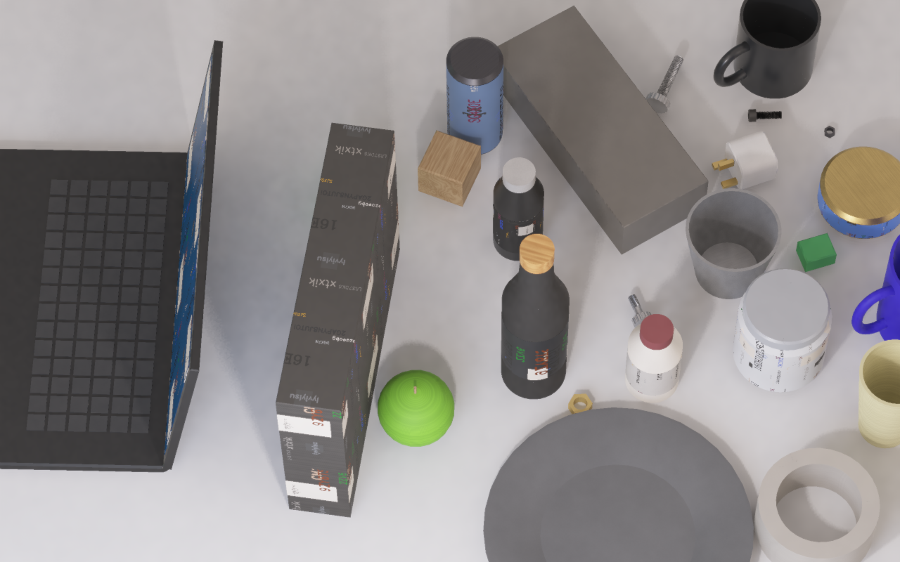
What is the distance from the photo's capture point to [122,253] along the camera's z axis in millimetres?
3011

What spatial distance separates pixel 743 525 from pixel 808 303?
0.207 metres

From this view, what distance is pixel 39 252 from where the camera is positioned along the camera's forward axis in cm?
301.2

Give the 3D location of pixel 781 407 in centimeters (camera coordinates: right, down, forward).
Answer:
(30.3, 11.5, 294.2)

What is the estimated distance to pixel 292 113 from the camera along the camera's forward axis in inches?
121.88

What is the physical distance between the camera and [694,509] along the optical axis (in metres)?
2.888

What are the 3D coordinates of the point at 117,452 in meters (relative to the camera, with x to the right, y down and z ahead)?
(-0.301, 0.155, 2.913)

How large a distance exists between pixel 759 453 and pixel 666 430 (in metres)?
0.087

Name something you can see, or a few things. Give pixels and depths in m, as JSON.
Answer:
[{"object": "charger", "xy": [748, 161], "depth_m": 3.022}, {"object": "bottle", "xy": [517, 207], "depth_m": 2.934}]

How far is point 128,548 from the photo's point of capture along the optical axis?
9.454 feet

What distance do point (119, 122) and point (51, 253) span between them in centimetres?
16.1

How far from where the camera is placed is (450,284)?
3.005 metres

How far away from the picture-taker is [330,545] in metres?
2.881

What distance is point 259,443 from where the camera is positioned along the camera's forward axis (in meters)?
2.929

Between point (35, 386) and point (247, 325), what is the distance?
0.667 ft
